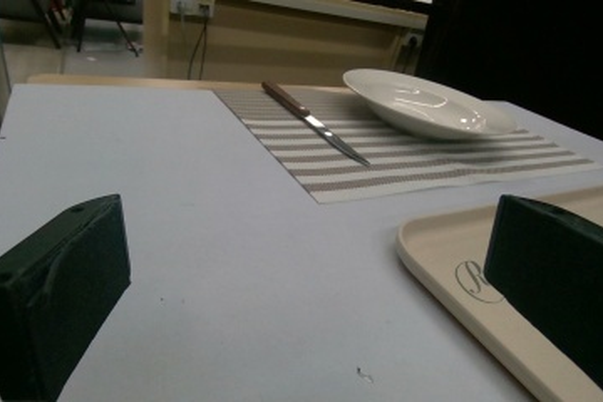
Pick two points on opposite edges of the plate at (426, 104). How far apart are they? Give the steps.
Real size ≈ 19.1 cm
Edges: (345, 85), (511, 132)
Apparent size = √((511 − 345)² + (132 − 85)²) = 173 px
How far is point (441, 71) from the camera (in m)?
1.342
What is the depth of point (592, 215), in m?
0.335
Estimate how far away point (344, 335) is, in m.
0.175
